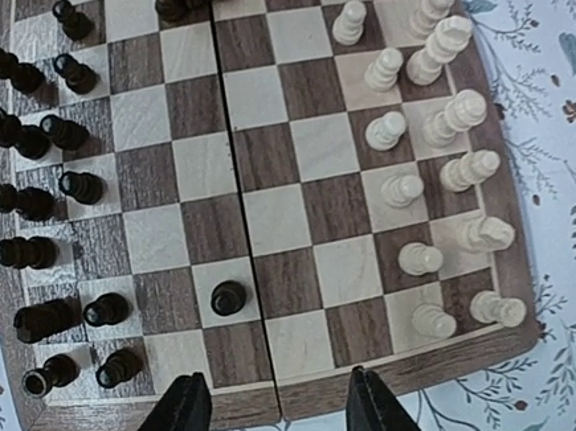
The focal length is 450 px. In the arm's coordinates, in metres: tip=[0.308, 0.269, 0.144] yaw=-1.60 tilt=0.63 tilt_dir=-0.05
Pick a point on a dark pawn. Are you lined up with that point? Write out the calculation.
Dark pawn: pixel (60, 369)
Going straight down, the gripper lands at: (270, 319)
Gap right in the image ≈ -0.103 m
Gap up in the image ≈ -0.028 m
Image right, in the arm's axes = (cos(yaw), sin(yaw)) = (cos(-1.60), sin(-1.60)) = (-0.029, -1.000)
Image up, in the arm's axes = (-sin(yaw), cos(yaw)) = (1.000, -0.029)
Move = gap right · image right + gap up · image up = -0.103 · (-0.029, -1.000) + (-0.028) · (1.000, -0.029) = (-0.025, 0.104) m
New position = tip + move = (0.308, 0.269) + (-0.025, 0.104) = (0.283, 0.373) m
Length of the move = √((-0.025)² + 0.104²) = 0.107 m
Lined up (within 0.02 m)? 0.107 ≥ 0.02, so no
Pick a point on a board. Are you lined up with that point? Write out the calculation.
Board: pixel (228, 115)
Going straight down, the gripper lands at: (270, 319)
Gap right in the image ≈ -0.019 m
Gap up in the image ≈ 0.098 m
Image right, in the arm's axes = (cos(yaw), sin(yaw)) = (cos(-1.60), sin(-1.60)) = (-0.029, -1.000)
Image up, in the arm's axes = (-sin(yaw), cos(yaw)) = (1.000, -0.029)
Move = gap right · image right + gap up · image up = -0.019 · (-0.029, -1.000) + 0.098 · (1.000, -0.029) = (0.099, 0.016) m
New position = tip + move = (0.308, 0.269) + (0.099, 0.016) = (0.407, 0.285) m
Length of the move = √(0.099² + 0.016²) = 0.100 m
Lined up (within 0.02 m)? 0.100 ≥ 0.02, so no
